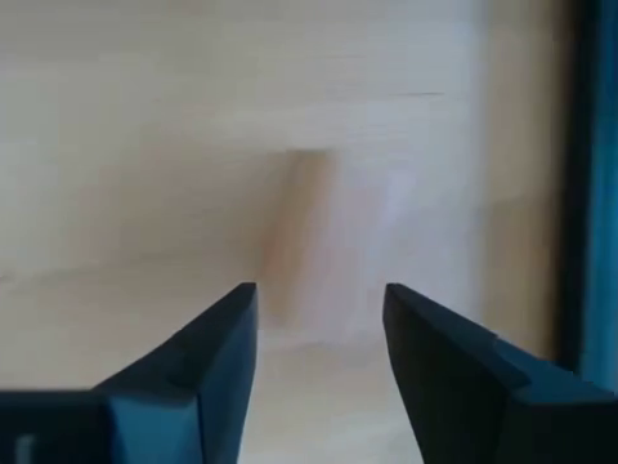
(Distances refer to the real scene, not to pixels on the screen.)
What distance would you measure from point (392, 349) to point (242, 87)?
0.11 meters

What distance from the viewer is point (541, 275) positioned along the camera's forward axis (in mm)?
218

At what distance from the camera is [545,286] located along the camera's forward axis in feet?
0.72

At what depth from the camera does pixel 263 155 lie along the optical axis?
162 mm

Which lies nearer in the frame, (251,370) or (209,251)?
(251,370)

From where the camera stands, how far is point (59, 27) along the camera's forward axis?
0.436ft

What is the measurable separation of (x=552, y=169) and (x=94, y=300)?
0.21m

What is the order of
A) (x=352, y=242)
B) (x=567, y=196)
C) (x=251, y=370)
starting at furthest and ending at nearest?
(x=567, y=196), (x=352, y=242), (x=251, y=370)

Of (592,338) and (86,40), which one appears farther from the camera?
(592,338)

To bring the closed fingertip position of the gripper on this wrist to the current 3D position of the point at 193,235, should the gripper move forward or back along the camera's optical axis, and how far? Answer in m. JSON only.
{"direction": "forward", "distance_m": 0.051}

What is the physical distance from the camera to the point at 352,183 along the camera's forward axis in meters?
0.18

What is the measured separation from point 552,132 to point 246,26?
15.1cm

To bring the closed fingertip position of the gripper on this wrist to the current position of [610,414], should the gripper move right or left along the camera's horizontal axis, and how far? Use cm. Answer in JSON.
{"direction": "right", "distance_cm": 2.6}

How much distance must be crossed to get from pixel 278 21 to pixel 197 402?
14.2 centimetres

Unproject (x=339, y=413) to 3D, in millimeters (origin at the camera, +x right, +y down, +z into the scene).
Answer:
(14, 86, 197)

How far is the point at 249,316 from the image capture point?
8.6 centimetres

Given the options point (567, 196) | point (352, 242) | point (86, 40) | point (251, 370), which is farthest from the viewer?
point (567, 196)

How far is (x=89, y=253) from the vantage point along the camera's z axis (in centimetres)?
15.0

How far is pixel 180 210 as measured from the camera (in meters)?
0.16

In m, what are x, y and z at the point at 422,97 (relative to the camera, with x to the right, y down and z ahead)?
(0.048, -0.057, 0.179)

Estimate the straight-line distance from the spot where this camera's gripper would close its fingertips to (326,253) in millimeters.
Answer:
70

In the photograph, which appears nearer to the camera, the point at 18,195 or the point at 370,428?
the point at 18,195

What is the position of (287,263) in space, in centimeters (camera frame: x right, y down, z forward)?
(-0.9, 1.3, 17.4)

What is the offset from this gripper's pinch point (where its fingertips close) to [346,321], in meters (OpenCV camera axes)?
(0.014, 0.022, 0.079)

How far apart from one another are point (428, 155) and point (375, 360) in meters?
0.10

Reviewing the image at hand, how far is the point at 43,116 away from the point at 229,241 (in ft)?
0.26

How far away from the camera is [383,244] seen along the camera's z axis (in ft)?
0.61
